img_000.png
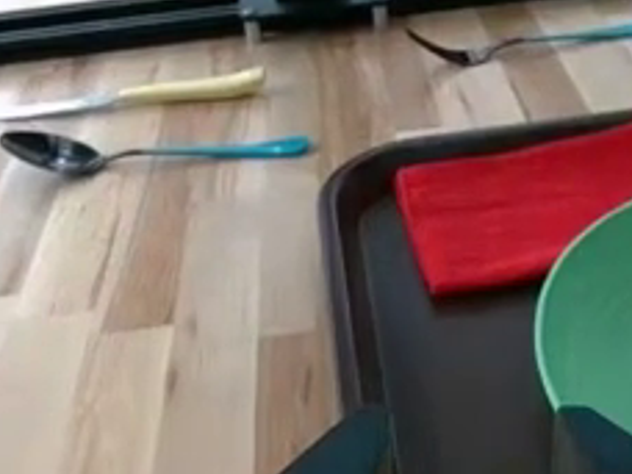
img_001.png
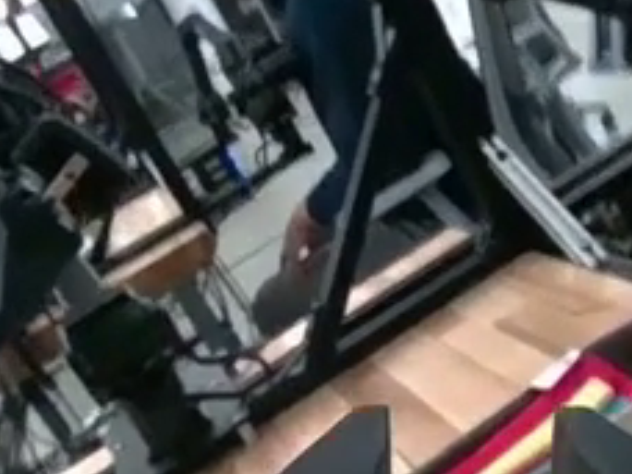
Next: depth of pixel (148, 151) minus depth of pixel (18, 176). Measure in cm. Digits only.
176.0

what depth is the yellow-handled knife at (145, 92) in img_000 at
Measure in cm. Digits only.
69.8

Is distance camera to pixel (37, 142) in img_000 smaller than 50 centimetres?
no

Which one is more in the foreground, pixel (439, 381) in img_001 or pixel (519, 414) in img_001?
pixel (519, 414) in img_001

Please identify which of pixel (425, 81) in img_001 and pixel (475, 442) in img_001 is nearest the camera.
pixel (475, 442) in img_001

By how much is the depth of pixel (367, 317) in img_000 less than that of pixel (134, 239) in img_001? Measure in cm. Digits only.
148.0

